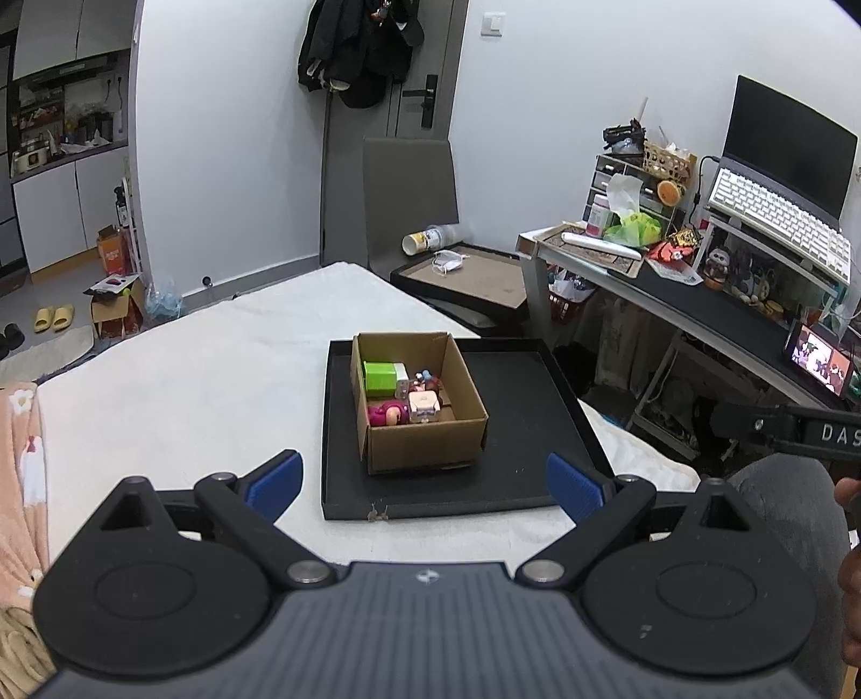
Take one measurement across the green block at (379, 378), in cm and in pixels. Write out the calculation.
Real size ≈ 5.2 cm
Edge pixels: (379, 362), (381, 397)
Apparent size = √((381 − 379)² + (397 − 362)²) = 35 px
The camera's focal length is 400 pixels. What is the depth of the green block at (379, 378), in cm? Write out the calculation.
Depth = focal length × real size / apparent size = 400 × 5.2 / 35 = 59.4 cm
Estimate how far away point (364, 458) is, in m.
0.502
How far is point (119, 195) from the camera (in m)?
1.308
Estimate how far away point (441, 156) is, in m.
1.181
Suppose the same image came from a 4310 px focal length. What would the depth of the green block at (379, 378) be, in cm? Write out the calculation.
Depth = focal length × real size / apparent size = 4310 × 5.2 / 35 = 640.3 cm
